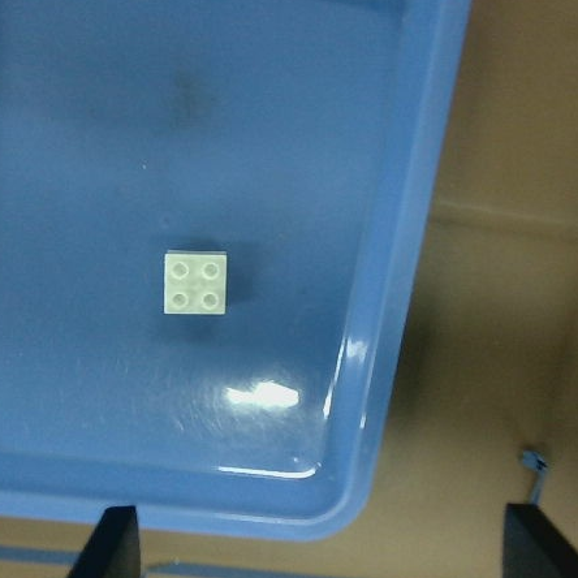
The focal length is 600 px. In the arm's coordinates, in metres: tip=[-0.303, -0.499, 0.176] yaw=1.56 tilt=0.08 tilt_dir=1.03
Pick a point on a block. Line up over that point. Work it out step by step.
Block: at (193, 274)
Spot straight below the gripper: (278, 345)
Gap right in the image ≈ -0.045 m
Gap up in the image ≈ 0.046 m
Image right, in the arm's axes = (cos(yaw), sin(yaw)) = (cos(1.56), sin(1.56)) = (0.011, 1.000)
Image up, in the arm's axes = (-sin(yaw), cos(yaw)) = (-1.000, 0.011)
Move = gap right · image right + gap up · image up = -0.045 · (0.011, 1.000) + 0.046 · (-1.000, 0.011) = (-0.046, -0.044) m
Target = tip + move = (-0.303, -0.499) + (-0.046, -0.044) = (-0.349, -0.543) m
Length of the move = √((-0.046)² + (-0.044)²) = 0.064 m
Lined up before the move (within 0.02 m)? 0.064 ≥ 0.02, so no
